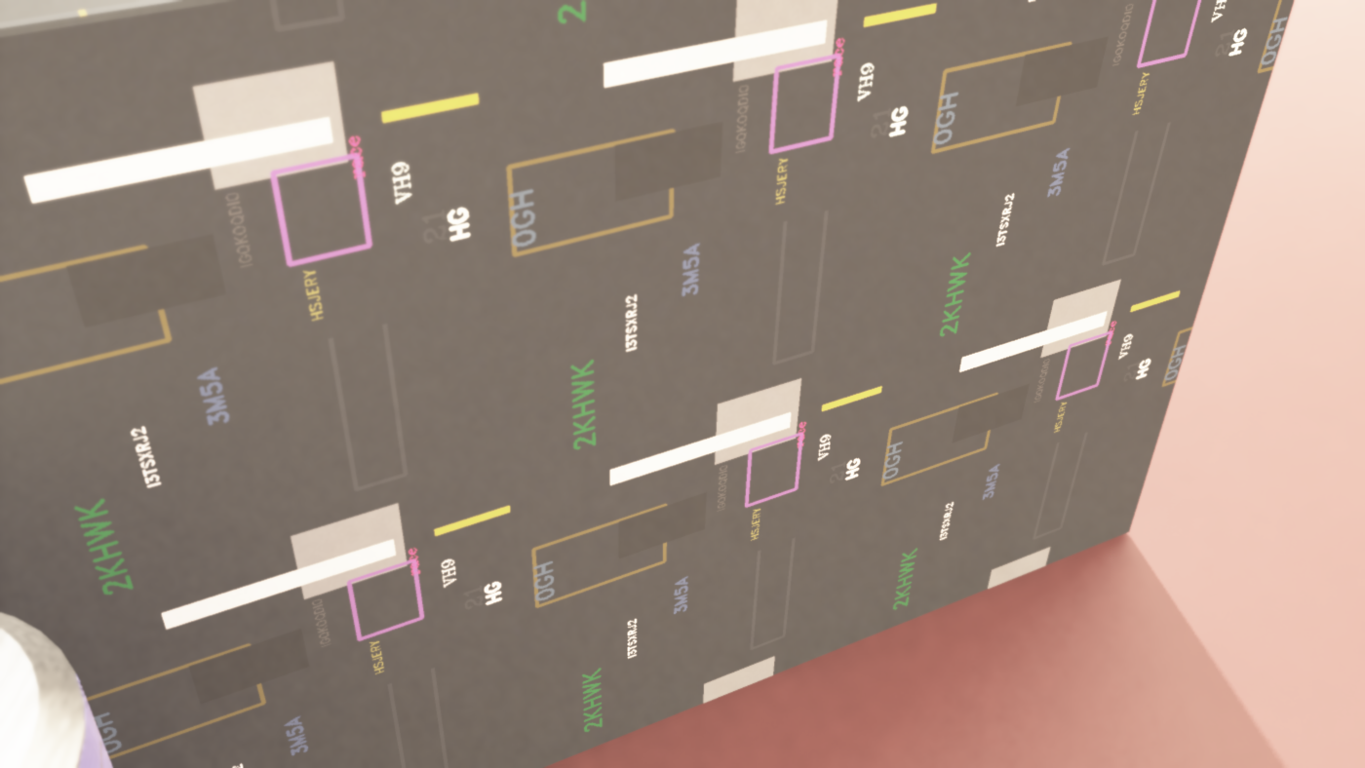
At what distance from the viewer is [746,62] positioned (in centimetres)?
22.4

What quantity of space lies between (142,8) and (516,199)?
6.4cm

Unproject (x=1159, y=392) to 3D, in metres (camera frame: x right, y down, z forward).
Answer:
(0.121, 0.002, 0.341)

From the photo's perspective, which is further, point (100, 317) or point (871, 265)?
point (871, 265)

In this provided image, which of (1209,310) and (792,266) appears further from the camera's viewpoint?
(1209,310)

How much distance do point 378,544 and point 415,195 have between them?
0.07 m

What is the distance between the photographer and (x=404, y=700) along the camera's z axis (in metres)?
0.27

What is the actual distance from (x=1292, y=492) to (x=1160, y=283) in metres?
0.11

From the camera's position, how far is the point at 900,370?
11.35 inches

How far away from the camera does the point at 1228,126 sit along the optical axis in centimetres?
29.4

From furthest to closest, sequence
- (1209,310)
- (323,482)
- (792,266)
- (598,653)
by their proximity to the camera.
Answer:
(1209,310) > (598,653) > (792,266) > (323,482)

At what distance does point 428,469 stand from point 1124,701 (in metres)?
0.19

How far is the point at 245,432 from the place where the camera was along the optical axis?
0.22 metres

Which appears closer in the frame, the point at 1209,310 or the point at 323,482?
the point at 323,482

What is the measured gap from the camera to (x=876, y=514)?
1.028 ft

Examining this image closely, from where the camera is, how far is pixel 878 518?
0.32 meters

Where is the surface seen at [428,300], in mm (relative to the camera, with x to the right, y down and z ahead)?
(-42, -14, 221)

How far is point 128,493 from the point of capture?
0.706 feet

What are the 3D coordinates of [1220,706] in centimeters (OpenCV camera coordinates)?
(13.1, 7.8, 32.8)

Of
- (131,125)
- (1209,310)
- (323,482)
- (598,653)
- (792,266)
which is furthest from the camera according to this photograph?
(1209,310)

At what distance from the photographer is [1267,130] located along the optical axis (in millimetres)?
572

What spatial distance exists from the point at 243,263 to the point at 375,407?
0.04 m
